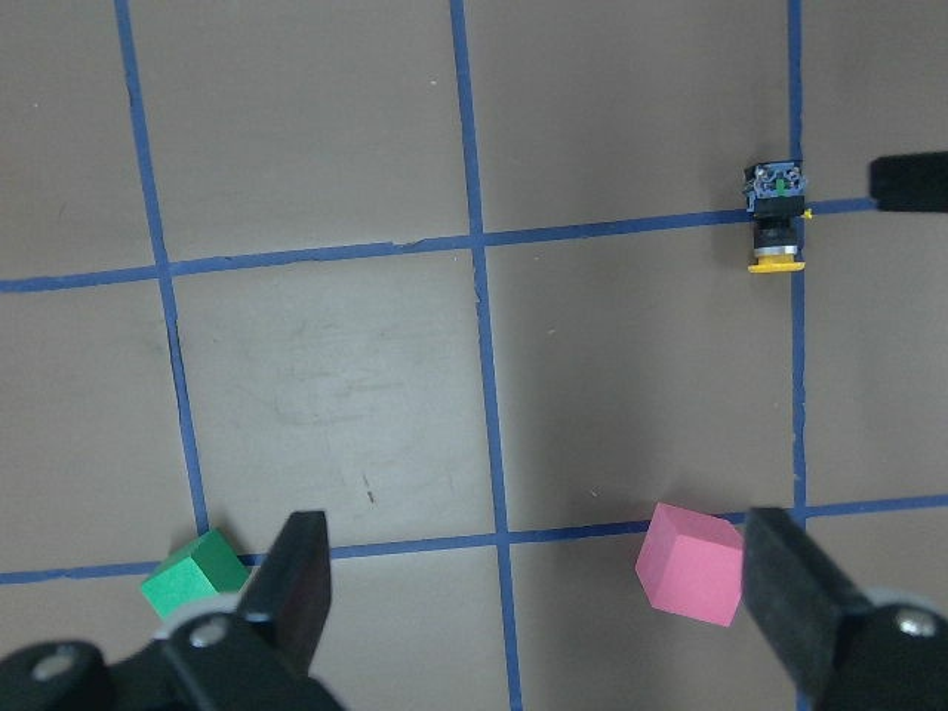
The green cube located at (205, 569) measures 4 cm across.
